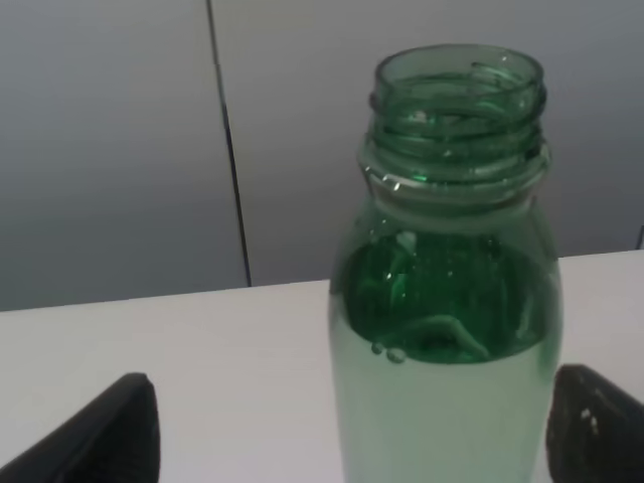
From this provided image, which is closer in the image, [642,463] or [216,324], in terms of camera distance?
[642,463]

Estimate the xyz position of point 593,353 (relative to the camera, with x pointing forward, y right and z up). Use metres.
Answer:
(0.366, 0.161, -0.068)

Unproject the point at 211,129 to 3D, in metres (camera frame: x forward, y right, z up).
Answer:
(0.525, -0.093, 0.093)

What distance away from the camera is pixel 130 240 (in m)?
0.573

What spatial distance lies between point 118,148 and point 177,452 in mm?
293

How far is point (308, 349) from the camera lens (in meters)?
0.381

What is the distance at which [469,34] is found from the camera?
0.490 m

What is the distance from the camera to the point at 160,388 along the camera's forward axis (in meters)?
0.358

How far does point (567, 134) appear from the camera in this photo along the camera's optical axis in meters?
0.535

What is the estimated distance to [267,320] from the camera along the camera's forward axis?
40.4cm

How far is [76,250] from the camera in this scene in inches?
22.52

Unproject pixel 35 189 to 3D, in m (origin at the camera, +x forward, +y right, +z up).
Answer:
(0.535, -0.247, 0.042)

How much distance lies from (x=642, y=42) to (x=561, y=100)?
7.2 centimetres

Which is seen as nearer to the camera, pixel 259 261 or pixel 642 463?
pixel 642 463

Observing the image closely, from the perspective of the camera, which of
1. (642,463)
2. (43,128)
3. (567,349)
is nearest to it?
(642,463)

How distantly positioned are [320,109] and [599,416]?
45.4 cm

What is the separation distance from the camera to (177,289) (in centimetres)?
60.9

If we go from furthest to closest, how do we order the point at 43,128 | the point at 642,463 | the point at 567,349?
the point at 43,128 → the point at 567,349 → the point at 642,463

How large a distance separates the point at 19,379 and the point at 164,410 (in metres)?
0.095

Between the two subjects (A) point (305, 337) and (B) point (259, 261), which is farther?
(B) point (259, 261)

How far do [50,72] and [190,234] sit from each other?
0.181 metres

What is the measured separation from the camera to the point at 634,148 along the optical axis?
0.545 metres

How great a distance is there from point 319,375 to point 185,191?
0.257m
